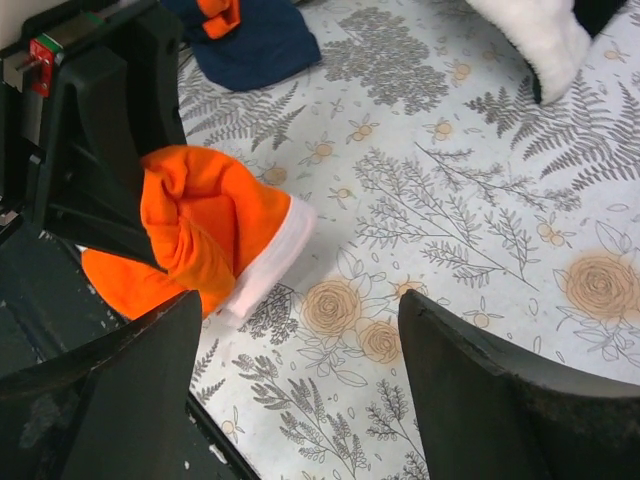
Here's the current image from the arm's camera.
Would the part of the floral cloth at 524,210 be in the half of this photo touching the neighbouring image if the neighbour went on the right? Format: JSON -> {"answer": "yes"}
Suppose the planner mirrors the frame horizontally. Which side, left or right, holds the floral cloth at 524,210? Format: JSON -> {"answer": "left"}
